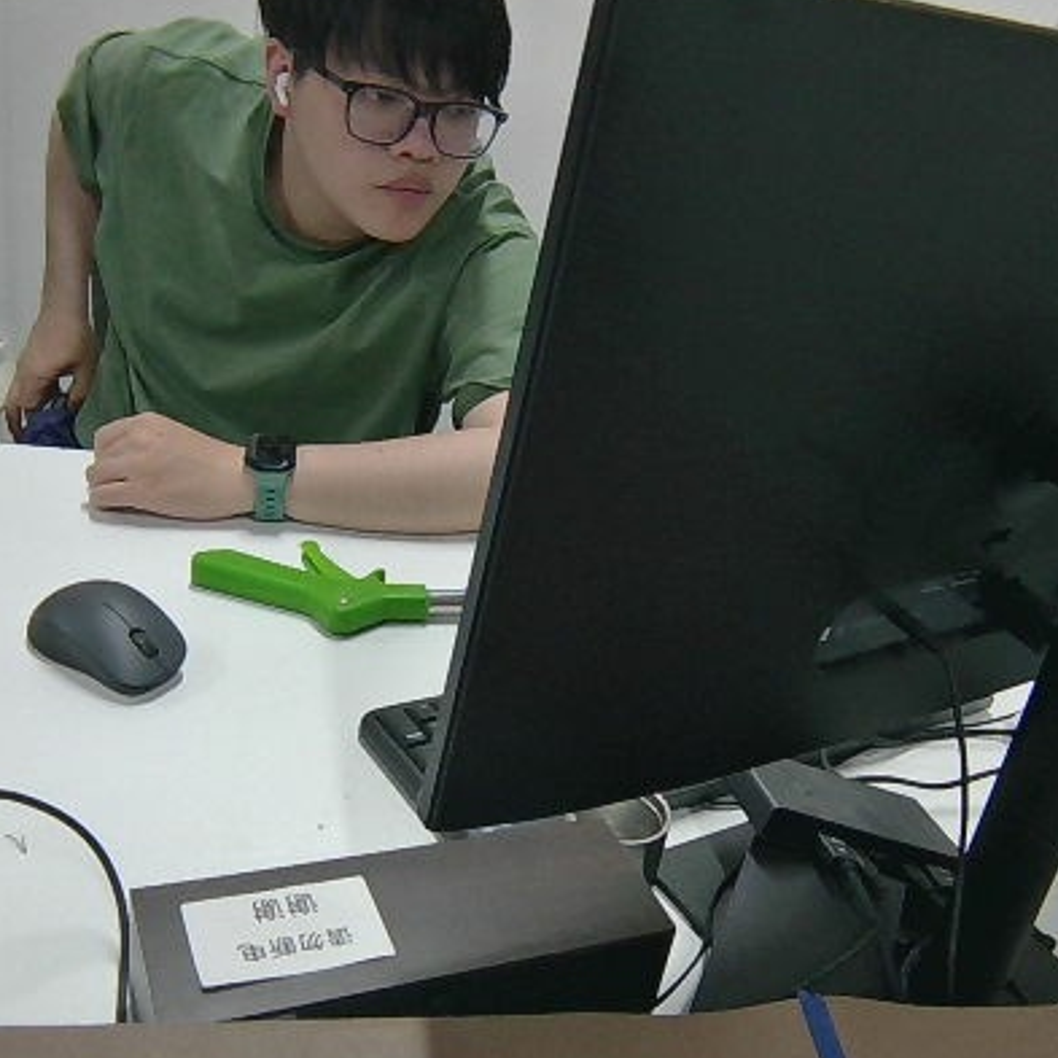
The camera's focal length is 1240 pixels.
Operator: To centre the monitor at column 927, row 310 in a zoomed-in view, which direction should the view window pan, left or right?
Robot: Right
Operator: Would a gripper entering from the left border of the photo reach the monitor sooner than one entering from the right border?
Robot: No
